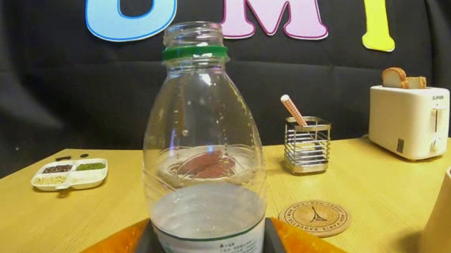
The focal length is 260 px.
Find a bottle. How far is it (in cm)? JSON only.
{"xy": [203, 160], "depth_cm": 10.3}
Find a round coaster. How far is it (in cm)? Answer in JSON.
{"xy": [320, 217], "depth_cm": 25.5}
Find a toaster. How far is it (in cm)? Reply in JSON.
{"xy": [407, 128], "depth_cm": 41.2}
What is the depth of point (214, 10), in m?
0.633
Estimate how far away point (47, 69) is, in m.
0.605
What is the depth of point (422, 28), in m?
0.746
